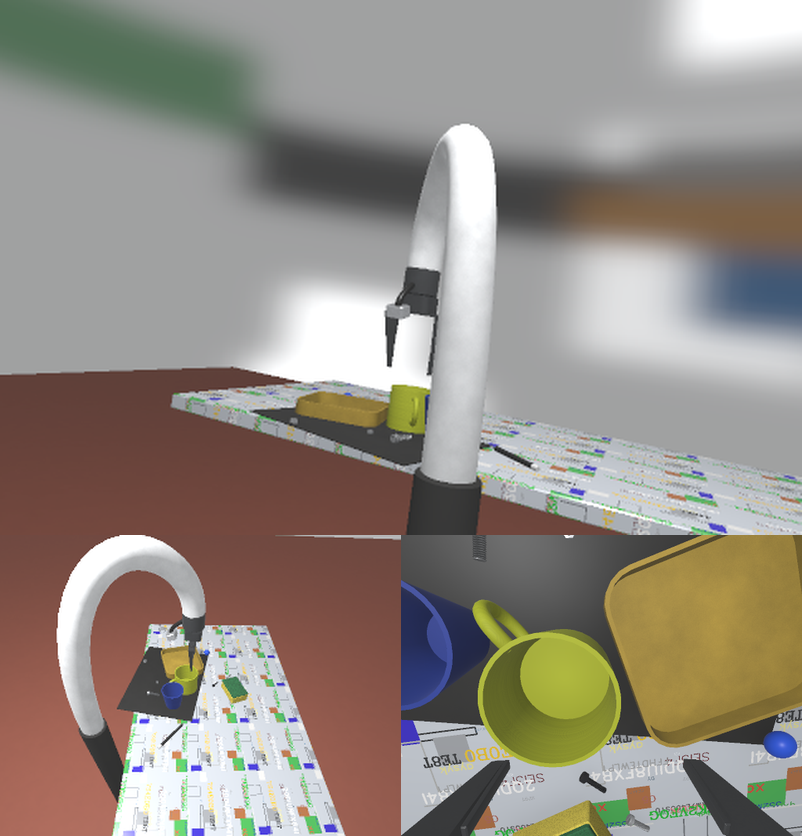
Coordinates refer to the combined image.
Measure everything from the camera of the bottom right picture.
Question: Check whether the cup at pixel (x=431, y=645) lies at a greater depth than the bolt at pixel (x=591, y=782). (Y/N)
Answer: N

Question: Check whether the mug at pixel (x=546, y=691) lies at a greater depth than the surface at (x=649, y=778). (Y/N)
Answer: N

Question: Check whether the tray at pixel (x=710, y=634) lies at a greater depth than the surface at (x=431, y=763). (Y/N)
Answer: N

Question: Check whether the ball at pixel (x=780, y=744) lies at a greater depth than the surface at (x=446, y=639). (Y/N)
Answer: Y

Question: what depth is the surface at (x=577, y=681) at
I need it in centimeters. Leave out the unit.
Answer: 21.5

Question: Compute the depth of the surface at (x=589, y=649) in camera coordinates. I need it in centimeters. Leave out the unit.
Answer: 13.5

